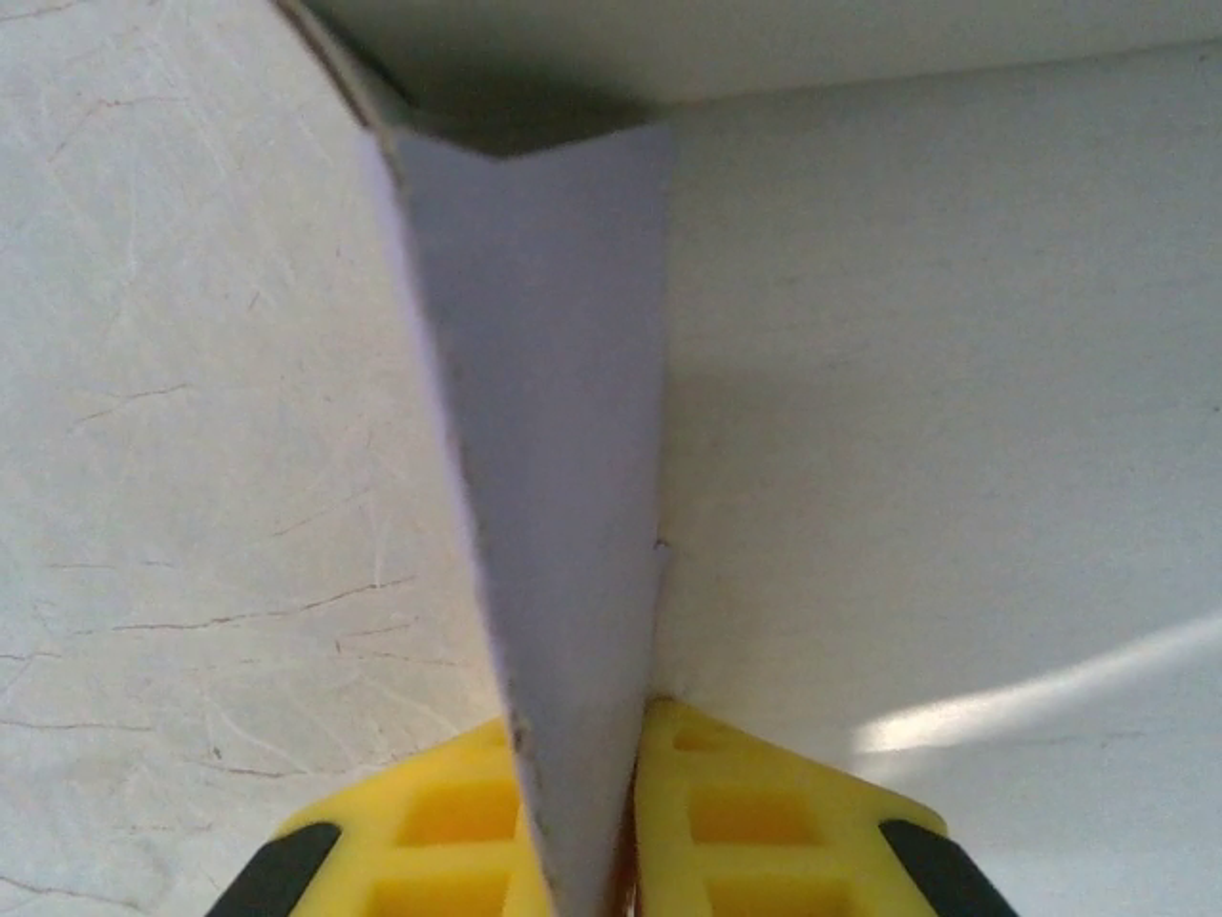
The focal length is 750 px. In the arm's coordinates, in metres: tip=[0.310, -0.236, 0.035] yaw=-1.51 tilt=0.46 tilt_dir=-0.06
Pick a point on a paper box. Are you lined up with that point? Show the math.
Paper box: pixel (556, 423)
Spot straight below the gripper: (598, 698)
Offset right in the image ≈ -0.006 m
Offset up in the image ≈ 0.038 m
Image right, in the arm's axes = (cos(yaw), sin(yaw)) = (cos(-1.51), sin(-1.51)) = (0.061, -0.998)
Image up, in the arm's axes = (-sin(yaw), cos(yaw)) = (0.998, 0.061)
Move = offset right × image right + offset up × image up = -0.006 × (0.061, -0.998) + 0.038 × (0.998, 0.061) = (0.038, 0.008) m
Target = tip + move = (0.310, -0.236) + (0.038, 0.008) = (0.348, -0.228) m
Length of the move = √(0.038² + 0.008²) = 0.039 m
Lined up (within 0.02 m)? 0.039 ≥ 0.02, so no
